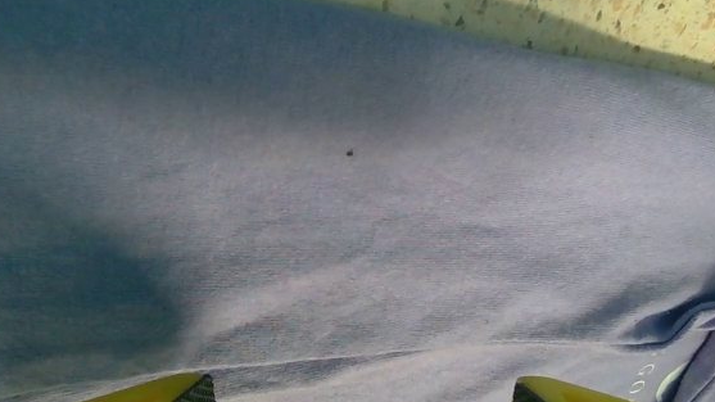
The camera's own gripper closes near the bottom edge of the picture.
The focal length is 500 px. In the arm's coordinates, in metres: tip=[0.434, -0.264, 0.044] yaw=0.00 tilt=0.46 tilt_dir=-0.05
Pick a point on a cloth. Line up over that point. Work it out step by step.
Cloth: at (369, 217)
Spot straight below the gripper: (306, 312)
Offset right in the picture ≈ 0.016 m
Offset up in the picture ≈ 0.022 m
Picture right, in the arm's axes = (cos(yaw), sin(yaw)) = (cos(0.00), sin(0.00)) = (1.000, 0.000)
Picture up, in the arm's axes = (-sin(yaw), cos(yaw)) = (0.000, 1.000)
Move = offset right × picture right + offset up × picture up = 0.016 × (1.000, 0.000) + 0.022 × (0.000, 1.000) = (0.016, 0.022) m
Goal = tip + move = (0.434, -0.264) + (0.016, 0.022) = (0.450, -0.242) m
Length of the move = √(0.016² + 0.022²) = 0.027 m
Lined up already (within 0.02 m)? 0.027 ≥ 0.02, so no
